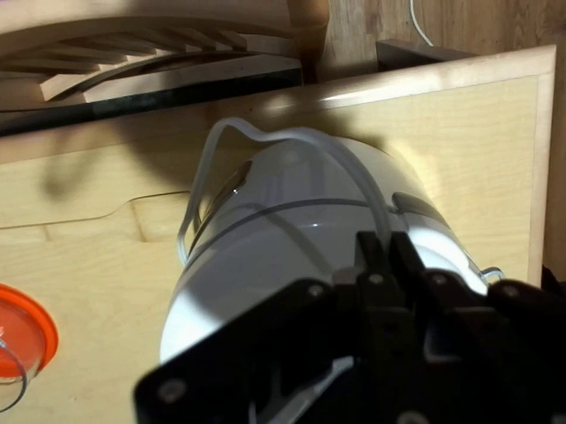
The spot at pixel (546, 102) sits 48.0cm from the camera.
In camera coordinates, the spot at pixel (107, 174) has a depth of 52.3cm.
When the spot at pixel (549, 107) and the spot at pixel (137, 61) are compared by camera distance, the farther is the spot at pixel (137, 61).
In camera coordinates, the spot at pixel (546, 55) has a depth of 46.3cm.
